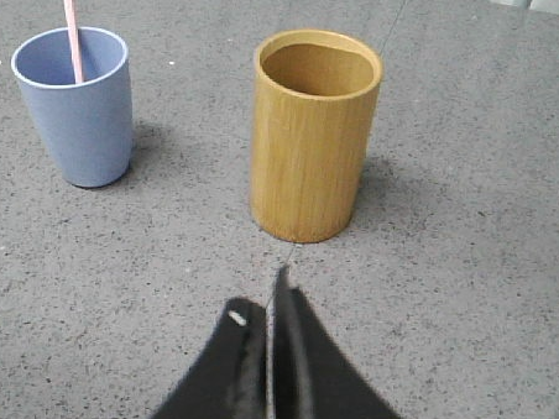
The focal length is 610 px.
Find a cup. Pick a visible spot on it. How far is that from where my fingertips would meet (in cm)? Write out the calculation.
Where the fingertips would meet: at (271, 340), depth ≈ 11.7 cm
Cup: at (82, 120), depth ≈ 42.2 cm
Ahead = object depth − fingertip depth = 42.2 − 11.7 = 30.5 cm
Right of the fingertips ≈ -12.3 cm
Down from the fingertips ≈ -6.9 cm
Straight-line distance = √(ahead² + right² + down²) = √(30.5² + (-12.3)² + (-6.9)²) = 33.6 cm
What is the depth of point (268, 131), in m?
0.388
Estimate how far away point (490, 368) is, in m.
0.376
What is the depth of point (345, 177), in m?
0.408
